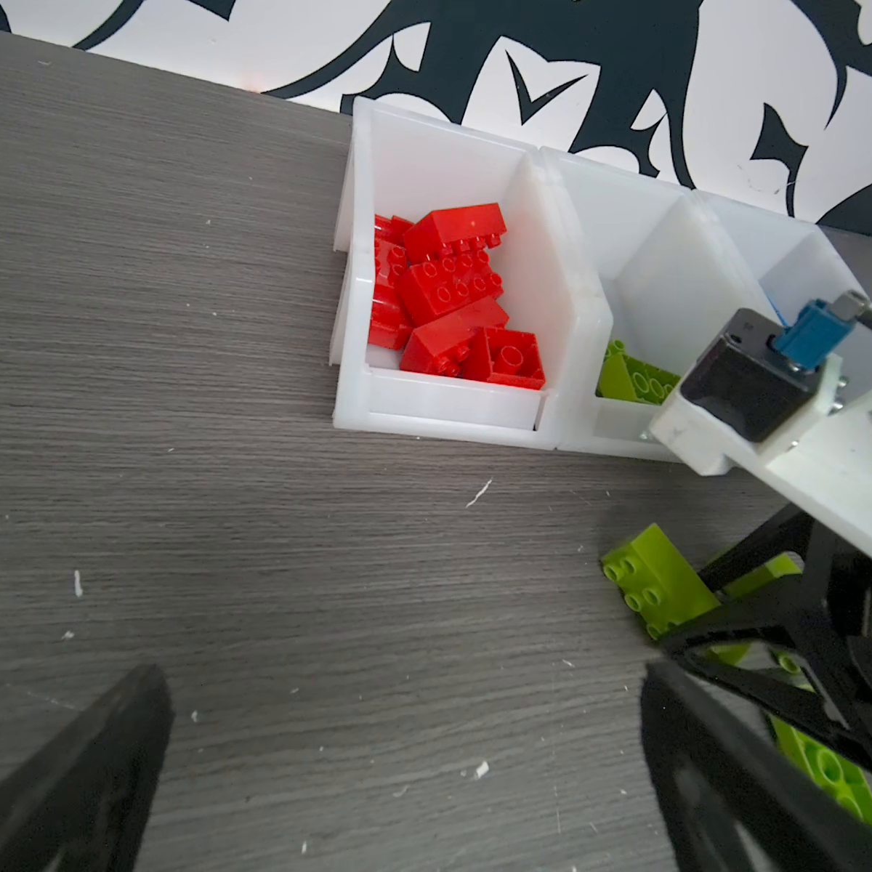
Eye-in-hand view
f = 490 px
**What is the remaining forward travel for the fingers to reach the green lego @ (631, 379) in millimeters? Leave out the unit.**
210

**Quick one: lateral offset from the jaws to the green lego @ (631, 379) in millimeters? Leave out the unit. Count right as positive.**
+143

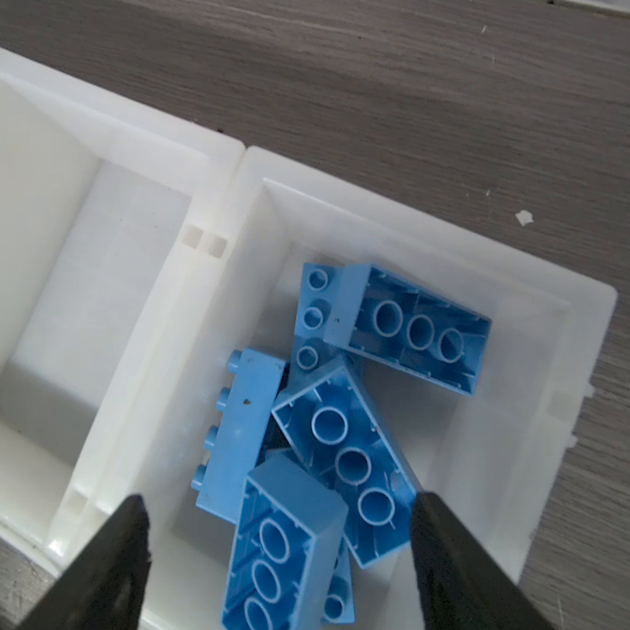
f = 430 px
**What is the remaining forward travel for the fingers to reach the light blue lego @ (291, 520) in millimeters? Leave out the unit.**
31

**Quick one: lateral offset from the jaws to the light blue lego @ (291, 520) in millimeters? Leave out the unit. Positive means right.**
+4

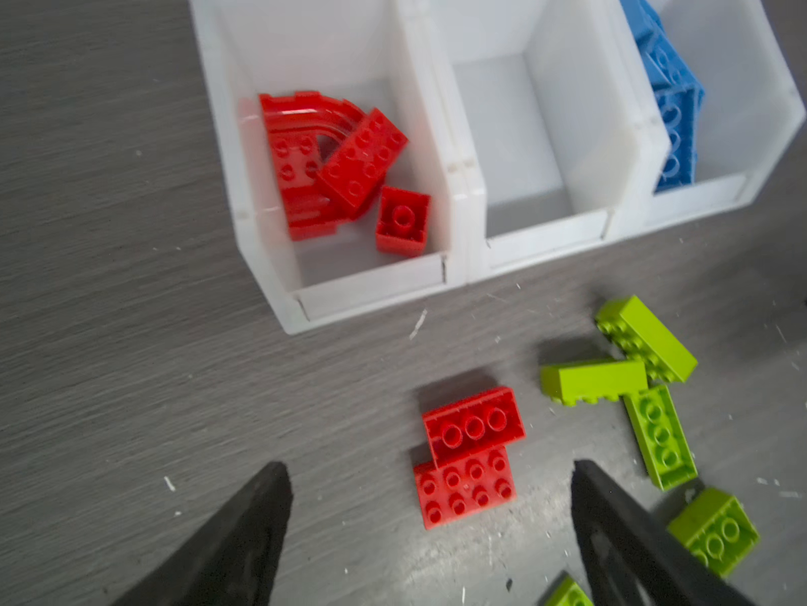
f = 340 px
**What is the remaining forward travel for the fingers to reach the red lego @ (402, 219) in millimeters? Leave out the unit.**
159

**Quick one: lateral offset from the jaws to the red lego @ (402, 219) in millimeters? Leave out the unit. Use signs: + is right.**
-13

